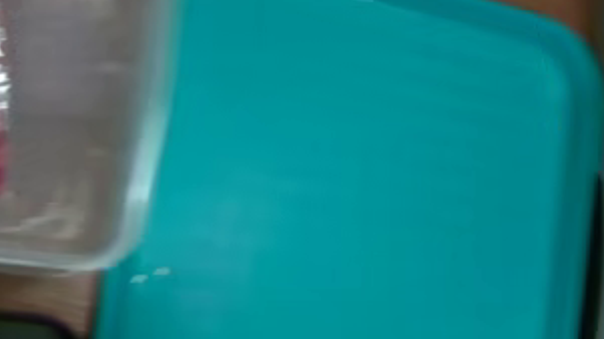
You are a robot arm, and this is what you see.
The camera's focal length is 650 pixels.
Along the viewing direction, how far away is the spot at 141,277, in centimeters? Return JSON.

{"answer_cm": 35.1}

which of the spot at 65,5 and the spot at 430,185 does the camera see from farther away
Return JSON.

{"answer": "spot at 430,185"}

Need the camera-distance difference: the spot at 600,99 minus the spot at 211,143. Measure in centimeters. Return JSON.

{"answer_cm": 7.9}

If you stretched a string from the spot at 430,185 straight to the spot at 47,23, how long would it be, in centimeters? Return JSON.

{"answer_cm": 24.4}

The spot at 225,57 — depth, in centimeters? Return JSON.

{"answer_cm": 38.4}

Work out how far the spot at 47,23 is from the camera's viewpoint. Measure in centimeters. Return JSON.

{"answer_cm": 35.1}

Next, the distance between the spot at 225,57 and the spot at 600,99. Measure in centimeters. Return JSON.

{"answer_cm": 25.6}

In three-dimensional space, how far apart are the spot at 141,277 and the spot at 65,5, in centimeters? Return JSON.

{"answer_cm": 15.2}

